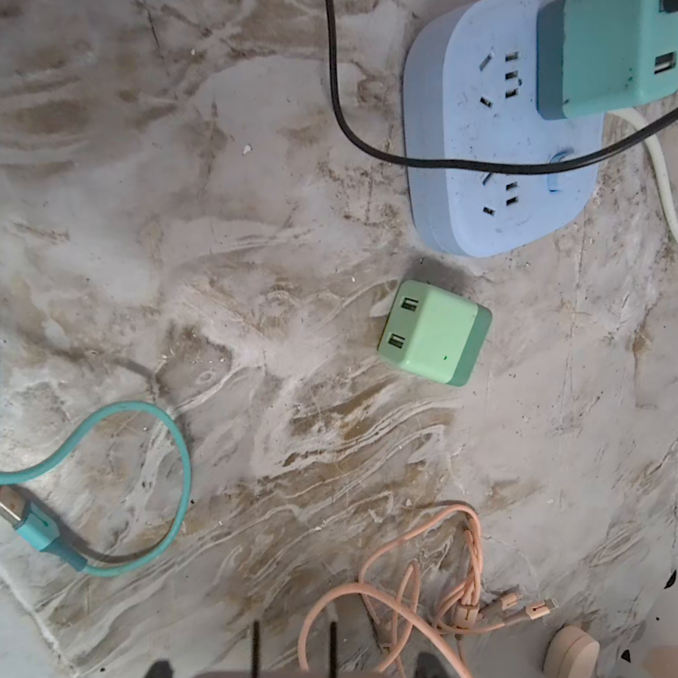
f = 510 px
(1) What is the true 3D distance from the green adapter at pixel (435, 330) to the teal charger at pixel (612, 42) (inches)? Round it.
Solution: 5
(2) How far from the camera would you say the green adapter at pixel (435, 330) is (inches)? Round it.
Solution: 10
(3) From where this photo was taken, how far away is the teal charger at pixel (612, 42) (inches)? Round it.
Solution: 7
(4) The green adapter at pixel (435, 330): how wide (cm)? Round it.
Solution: 5
